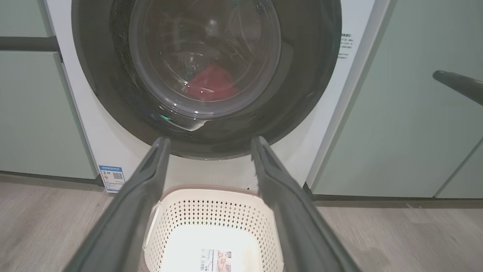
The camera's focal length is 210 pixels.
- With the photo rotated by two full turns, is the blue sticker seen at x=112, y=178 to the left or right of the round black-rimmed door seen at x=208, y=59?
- left
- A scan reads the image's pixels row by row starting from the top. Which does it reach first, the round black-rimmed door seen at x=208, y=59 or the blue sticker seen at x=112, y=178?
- the round black-rimmed door
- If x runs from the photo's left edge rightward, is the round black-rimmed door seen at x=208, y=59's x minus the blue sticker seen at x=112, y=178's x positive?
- yes
